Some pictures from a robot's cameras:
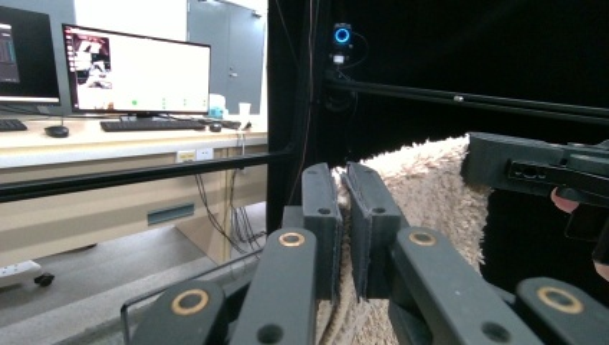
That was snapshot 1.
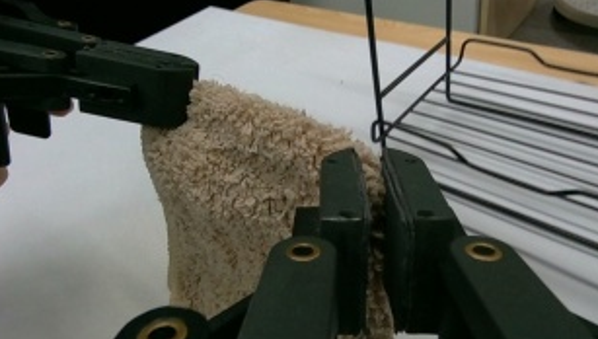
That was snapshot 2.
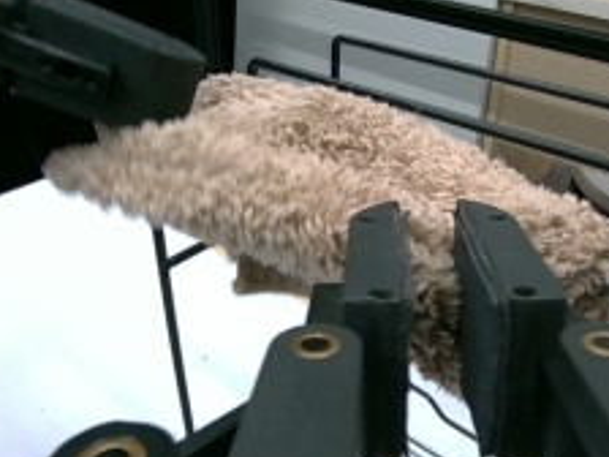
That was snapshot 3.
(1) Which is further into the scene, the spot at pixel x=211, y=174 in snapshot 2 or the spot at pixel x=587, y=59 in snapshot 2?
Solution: The spot at pixel x=587, y=59 in snapshot 2.
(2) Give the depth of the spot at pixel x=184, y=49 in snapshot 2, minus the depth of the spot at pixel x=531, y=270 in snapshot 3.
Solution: 511mm.
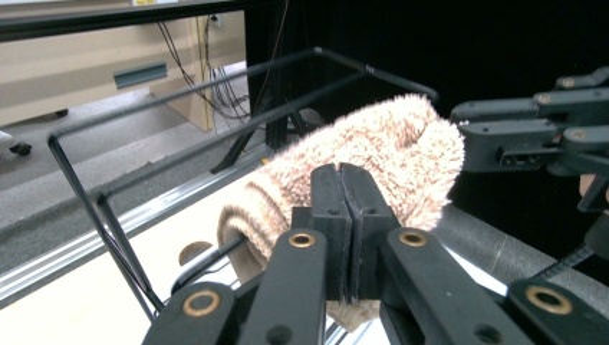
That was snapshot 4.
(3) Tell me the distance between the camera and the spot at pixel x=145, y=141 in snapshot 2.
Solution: 179mm.
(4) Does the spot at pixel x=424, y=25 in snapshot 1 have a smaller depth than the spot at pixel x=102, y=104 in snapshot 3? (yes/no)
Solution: No.
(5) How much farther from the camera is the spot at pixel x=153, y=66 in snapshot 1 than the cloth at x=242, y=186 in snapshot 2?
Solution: 1334mm.
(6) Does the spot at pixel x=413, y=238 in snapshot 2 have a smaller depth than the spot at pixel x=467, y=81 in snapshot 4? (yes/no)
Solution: Yes.
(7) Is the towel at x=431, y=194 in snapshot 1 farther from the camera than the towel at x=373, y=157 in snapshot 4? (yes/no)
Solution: Yes.
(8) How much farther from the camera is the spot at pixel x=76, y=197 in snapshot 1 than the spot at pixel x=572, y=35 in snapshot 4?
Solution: 348mm.
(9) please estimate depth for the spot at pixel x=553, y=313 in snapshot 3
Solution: 70mm.
